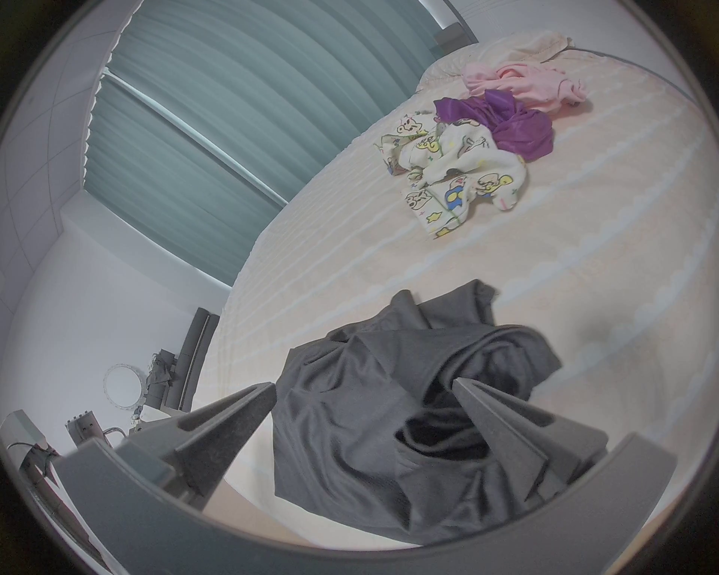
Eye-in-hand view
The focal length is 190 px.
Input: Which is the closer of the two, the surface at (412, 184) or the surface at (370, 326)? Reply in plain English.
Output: The nearer to the camera, of the surface at (412, 184) and the surface at (370, 326), is the surface at (370, 326).
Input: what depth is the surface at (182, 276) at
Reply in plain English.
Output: Along the camera's viewing axis, the surface at (182, 276) is 186.3 centimeters out.
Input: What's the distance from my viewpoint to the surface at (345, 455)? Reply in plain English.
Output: In this image, the depth of the surface at (345, 455) is roughly 14.8 centimeters.
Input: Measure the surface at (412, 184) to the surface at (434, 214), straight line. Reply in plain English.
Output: From the surface at (412, 184) to the surface at (434, 214) it is 9.3 centimeters.
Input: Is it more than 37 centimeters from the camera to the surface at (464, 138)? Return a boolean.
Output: False
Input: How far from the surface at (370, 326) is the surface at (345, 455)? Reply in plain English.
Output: As the crow flies, the surface at (345, 455) to the surface at (370, 326) is 13.5 centimeters.
